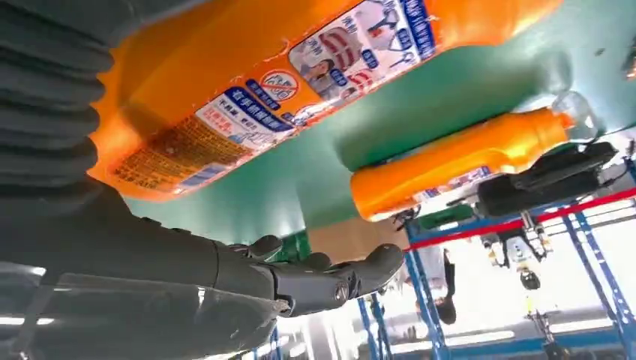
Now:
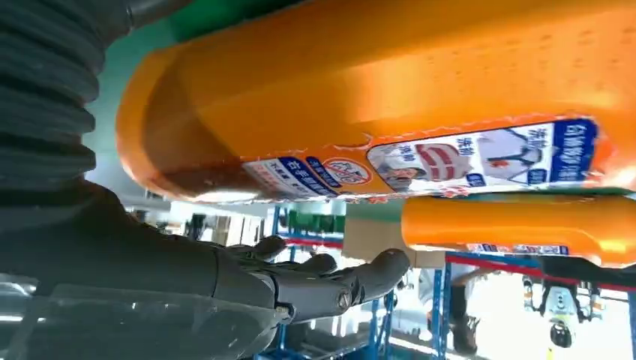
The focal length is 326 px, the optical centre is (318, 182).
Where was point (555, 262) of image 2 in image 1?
[491, 202]
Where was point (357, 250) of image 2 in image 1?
hidden
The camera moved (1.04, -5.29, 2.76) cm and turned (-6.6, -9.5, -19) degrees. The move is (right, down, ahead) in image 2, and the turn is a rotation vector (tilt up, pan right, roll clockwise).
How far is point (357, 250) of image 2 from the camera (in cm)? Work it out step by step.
Same point in image 1: hidden, so can't triangulate
Estimated depth ≈ 80.5 cm
